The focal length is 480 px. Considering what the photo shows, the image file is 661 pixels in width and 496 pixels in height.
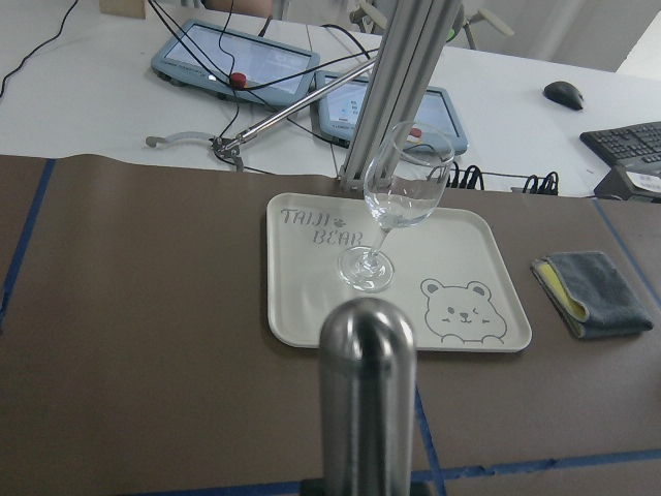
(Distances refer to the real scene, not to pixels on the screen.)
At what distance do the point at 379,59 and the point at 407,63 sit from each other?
0.032 m

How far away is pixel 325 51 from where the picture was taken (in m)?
1.129

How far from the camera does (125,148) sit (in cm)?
78.8

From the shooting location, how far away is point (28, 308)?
461 millimetres

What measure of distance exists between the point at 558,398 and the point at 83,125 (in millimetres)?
808

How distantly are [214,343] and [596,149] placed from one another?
3.308 feet

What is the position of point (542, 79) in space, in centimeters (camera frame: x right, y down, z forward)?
(57.4, -46.6, 130.2)

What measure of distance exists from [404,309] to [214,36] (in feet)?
2.545

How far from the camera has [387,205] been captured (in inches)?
18.61

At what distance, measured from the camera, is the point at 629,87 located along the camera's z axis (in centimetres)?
139.2

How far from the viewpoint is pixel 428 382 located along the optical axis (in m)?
0.502

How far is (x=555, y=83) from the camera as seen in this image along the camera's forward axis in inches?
48.73

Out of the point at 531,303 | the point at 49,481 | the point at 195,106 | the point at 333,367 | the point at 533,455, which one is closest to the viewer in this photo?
the point at 333,367

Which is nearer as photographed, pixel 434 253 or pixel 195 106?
pixel 434 253

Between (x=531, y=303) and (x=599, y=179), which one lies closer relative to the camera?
(x=531, y=303)

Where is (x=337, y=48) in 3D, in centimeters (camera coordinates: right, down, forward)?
(1.5, -48.7, 115.3)

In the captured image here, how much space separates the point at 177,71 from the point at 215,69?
73mm

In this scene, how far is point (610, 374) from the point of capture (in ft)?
1.841

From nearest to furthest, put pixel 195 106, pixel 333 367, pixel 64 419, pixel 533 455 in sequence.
pixel 333 367, pixel 64 419, pixel 533 455, pixel 195 106

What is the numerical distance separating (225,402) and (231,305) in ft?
0.348

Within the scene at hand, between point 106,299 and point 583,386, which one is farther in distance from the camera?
point 583,386

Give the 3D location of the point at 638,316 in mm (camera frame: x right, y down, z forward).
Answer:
(386, 83, 601)

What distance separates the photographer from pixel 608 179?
953 mm
